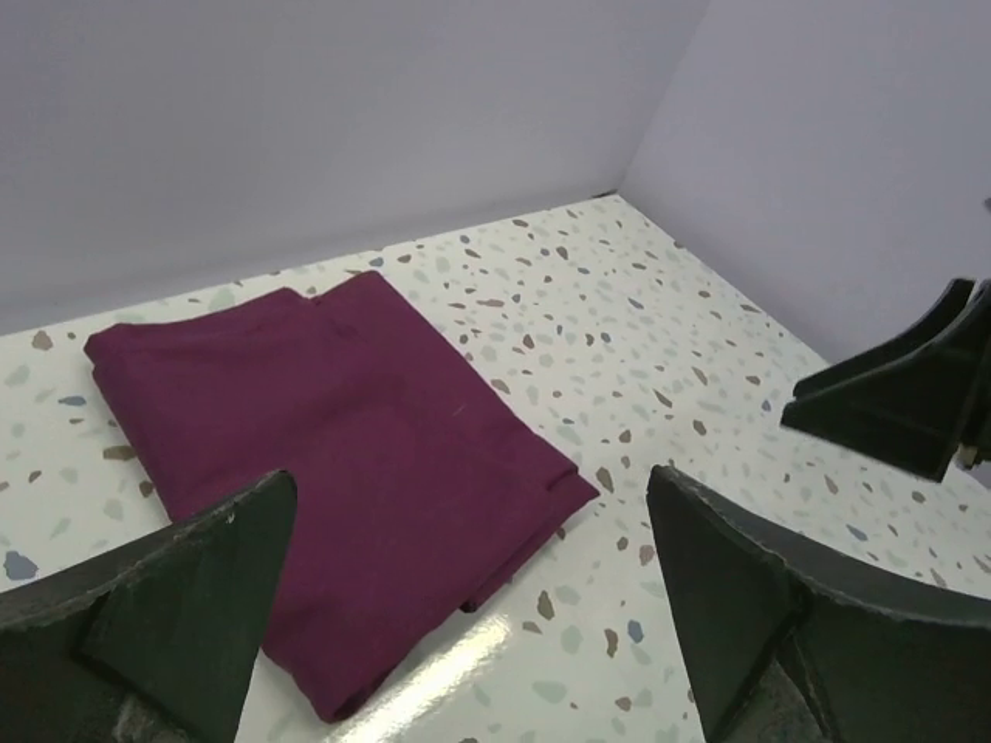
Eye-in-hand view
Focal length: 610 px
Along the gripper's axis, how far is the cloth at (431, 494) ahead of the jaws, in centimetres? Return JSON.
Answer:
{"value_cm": 12.7}
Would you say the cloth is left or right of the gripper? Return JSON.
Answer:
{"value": "left"}
